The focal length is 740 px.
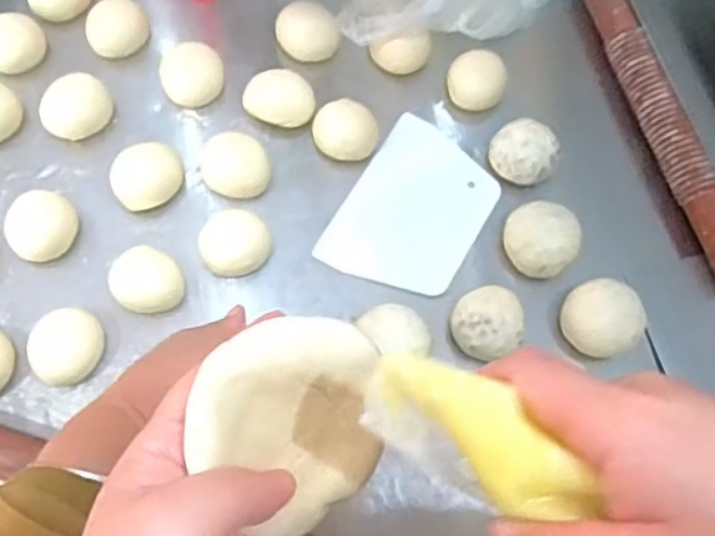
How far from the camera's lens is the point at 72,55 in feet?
2.08

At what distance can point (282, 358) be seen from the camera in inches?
11.22

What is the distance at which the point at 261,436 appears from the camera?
27.9 centimetres

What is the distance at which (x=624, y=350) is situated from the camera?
0.56 metres

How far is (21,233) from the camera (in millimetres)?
561

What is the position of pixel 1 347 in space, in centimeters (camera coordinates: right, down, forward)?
(-26.3, 5.9, 53.5)

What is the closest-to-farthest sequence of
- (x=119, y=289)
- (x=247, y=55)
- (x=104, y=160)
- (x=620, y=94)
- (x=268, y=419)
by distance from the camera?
(x=268, y=419)
(x=119, y=289)
(x=104, y=160)
(x=620, y=94)
(x=247, y=55)

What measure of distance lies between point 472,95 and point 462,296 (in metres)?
0.18

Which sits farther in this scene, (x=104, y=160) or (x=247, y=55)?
(x=247, y=55)

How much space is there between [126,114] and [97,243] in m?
0.12

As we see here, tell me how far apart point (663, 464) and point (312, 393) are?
12.5cm

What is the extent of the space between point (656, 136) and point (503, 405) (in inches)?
18.55

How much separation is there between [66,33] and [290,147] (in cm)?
22.7

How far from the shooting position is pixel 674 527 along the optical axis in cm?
21.5

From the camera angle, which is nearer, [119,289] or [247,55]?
[119,289]

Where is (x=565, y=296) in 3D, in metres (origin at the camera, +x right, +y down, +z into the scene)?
(0.160, 0.022, 0.583)

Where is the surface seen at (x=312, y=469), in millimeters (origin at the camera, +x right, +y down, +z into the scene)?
(-17, 77, 284)

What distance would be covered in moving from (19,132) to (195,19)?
0.27 meters

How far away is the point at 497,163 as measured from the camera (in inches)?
24.32

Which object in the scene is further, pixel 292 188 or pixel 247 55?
pixel 247 55

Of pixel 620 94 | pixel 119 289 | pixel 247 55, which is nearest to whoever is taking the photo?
pixel 119 289

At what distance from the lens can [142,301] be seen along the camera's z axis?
0.55m

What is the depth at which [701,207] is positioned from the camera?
61.1cm
